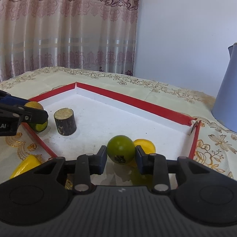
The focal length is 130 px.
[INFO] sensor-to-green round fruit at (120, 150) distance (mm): 131
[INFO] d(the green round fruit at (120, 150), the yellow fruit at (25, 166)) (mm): 118
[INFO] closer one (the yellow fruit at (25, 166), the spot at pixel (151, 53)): yellow fruit at (25, 166)
